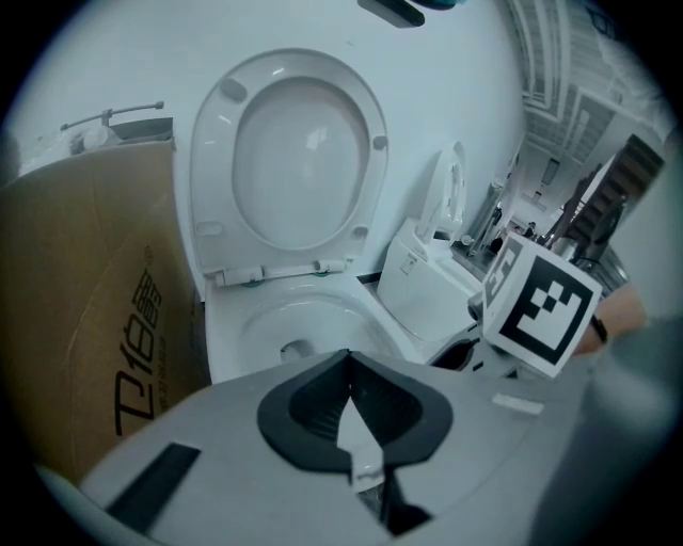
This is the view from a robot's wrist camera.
So how far away from us is the surface at (439, 267) in this picture?

28.0 inches

Say whether the surface at (278, 242) is located less than 28 inches from the camera that shot this. Return a boolean.

true

whats closer to the camera the surface at (255, 379) or the surface at (258, 323)

the surface at (255, 379)

